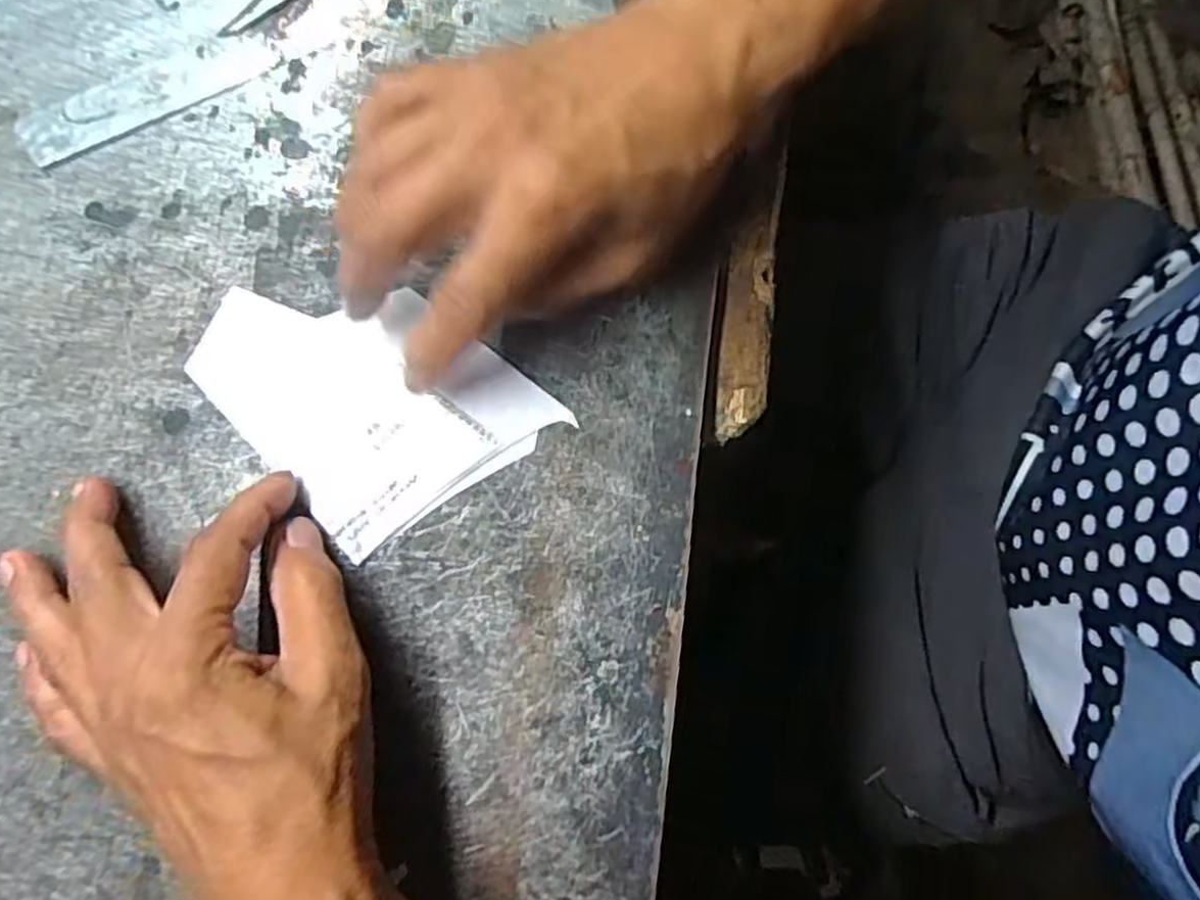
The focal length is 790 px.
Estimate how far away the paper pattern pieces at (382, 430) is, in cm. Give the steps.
Edge pixels: (231, 288), (430, 516)
Actual size ≈ 11.4 cm
Size in pixels = √((430 - 231)² + (516 - 288)²) = 303 px
Distance from the camera = focal length · actual size / size in pixels = 790 · 11.4 / 303 = 29.7 cm
